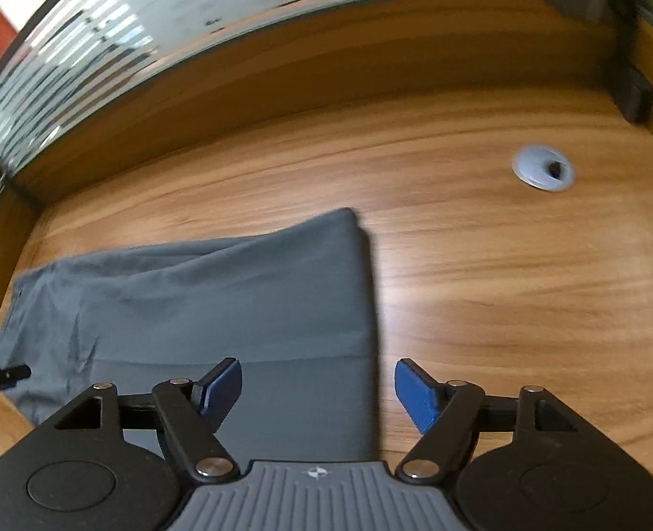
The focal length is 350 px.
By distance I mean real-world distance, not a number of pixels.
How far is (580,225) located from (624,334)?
9.6cm

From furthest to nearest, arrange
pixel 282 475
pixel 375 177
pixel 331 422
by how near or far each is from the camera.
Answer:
1. pixel 375 177
2. pixel 331 422
3. pixel 282 475

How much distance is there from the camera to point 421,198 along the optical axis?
0.979 ft

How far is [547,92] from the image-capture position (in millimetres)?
315

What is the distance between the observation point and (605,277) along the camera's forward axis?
0.203m

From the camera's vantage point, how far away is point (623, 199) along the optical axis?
22.3 cm

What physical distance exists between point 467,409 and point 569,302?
19.0cm

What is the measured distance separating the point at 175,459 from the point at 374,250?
244 millimetres

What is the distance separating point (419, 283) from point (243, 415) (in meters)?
0.169

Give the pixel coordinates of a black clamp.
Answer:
[635, 91]

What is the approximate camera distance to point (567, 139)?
0.898 ft

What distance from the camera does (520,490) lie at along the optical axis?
45mm

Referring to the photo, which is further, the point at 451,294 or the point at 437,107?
the point at 437,107

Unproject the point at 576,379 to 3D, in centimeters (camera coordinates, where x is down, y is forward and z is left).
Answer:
(7.2, 18.0, -16.5)

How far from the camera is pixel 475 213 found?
272 mm

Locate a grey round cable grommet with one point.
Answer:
[543, 169]

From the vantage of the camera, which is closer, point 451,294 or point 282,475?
point 282,475

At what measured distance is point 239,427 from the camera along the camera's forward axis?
24.5 cm

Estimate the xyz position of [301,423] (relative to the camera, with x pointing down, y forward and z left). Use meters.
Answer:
(0.111, 0.229, 0.018)
